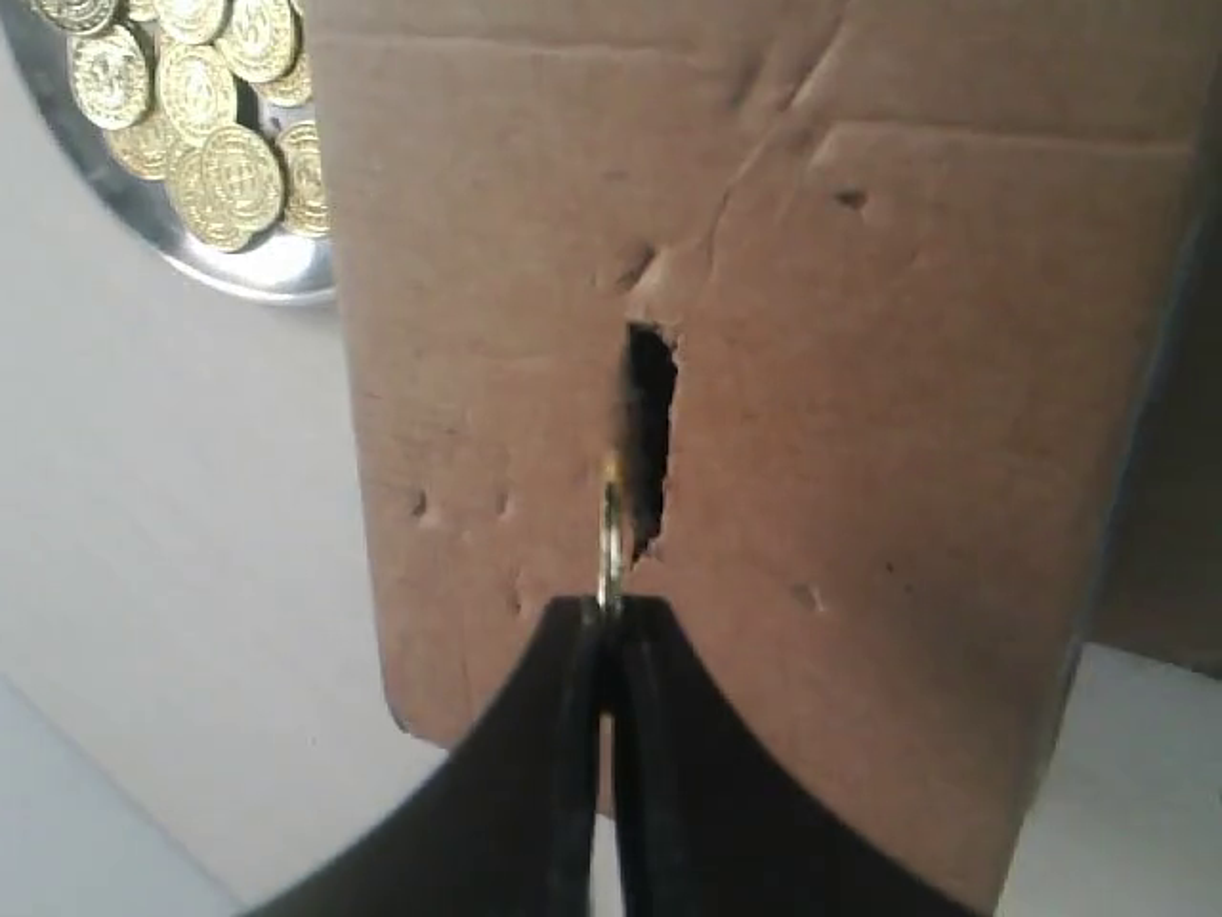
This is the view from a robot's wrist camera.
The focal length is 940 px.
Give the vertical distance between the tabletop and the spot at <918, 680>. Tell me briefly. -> Its height is 10.9 cm.
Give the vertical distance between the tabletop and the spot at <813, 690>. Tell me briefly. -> It's 10.9 cm up.
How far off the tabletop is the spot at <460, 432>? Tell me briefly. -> It's 10.8 cm up.
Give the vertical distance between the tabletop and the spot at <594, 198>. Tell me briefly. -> It's 10.8 cm up.
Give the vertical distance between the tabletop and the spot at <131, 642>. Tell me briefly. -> It's 0.0 cm up.
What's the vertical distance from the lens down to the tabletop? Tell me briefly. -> The camera is at 24.1 cm.
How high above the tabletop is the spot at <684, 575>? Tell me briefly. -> Its height is 10.9 cm.
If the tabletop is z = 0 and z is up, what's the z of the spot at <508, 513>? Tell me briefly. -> It's 10.8 cm up.
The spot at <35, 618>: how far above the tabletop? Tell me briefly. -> It's 0.0 cm up.
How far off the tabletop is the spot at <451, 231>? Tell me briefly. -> Its height is 10.8 cm.
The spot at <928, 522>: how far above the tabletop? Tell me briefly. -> Its height is 10.9 cm.
